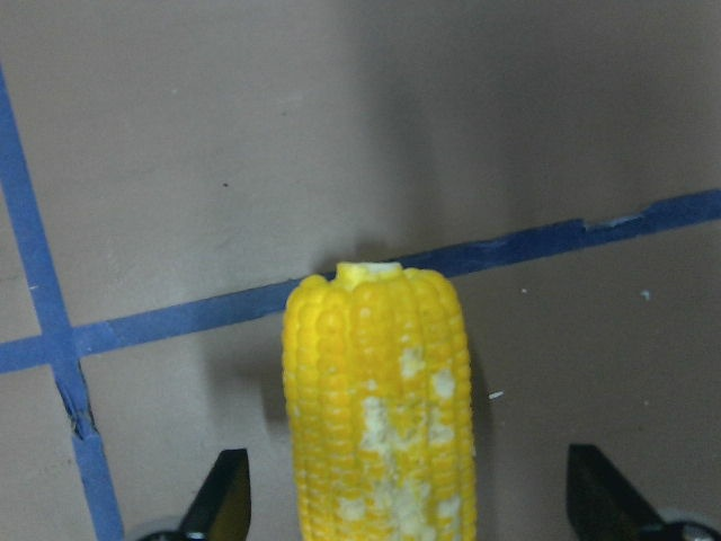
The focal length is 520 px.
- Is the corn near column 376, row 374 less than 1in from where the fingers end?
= no
